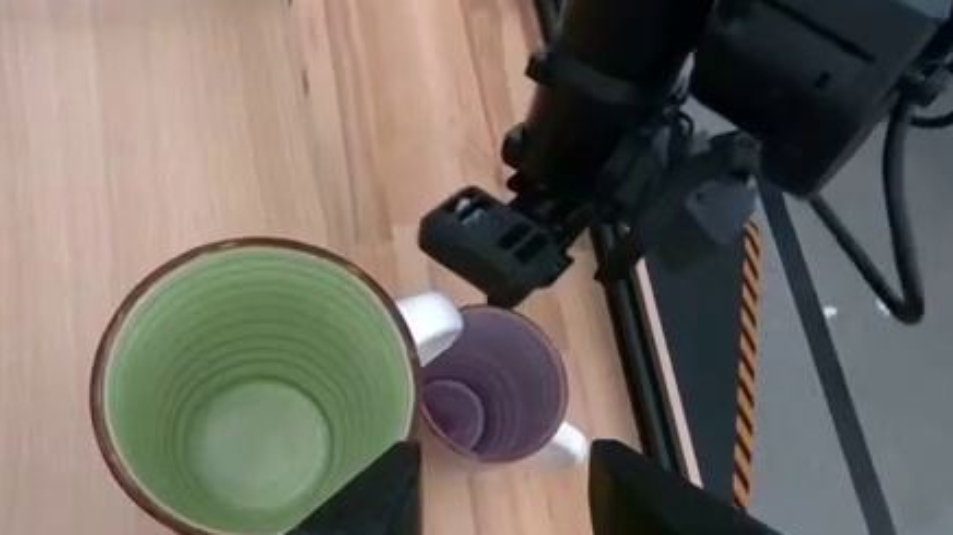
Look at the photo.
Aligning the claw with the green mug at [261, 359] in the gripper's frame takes 8 centimetres to the left and 4 centimetres down.
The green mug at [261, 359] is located 16 centimetres from the end effector's fingertips.
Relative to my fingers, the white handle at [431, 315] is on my left.
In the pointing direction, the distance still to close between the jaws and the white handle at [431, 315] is 16 centimetres.
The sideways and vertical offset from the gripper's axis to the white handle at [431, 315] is 2 centimetres to the left and 3 centimetres down.
